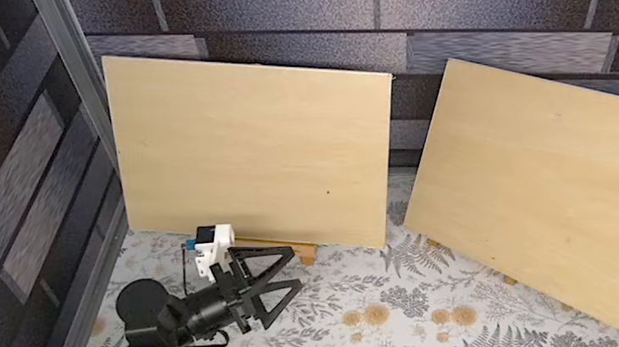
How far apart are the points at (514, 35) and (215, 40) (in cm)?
50.8
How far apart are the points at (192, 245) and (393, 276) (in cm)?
37.7
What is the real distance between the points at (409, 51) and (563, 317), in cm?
52.9
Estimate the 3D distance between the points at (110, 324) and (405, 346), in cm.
48.9
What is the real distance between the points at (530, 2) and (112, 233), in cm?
88.5
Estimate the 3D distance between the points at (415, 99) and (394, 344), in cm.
46.5
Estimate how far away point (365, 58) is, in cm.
108.2
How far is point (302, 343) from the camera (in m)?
0.996
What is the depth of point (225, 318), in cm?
77.8
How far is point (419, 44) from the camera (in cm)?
106.0
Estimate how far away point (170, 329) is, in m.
0.725
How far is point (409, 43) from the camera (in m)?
1.064
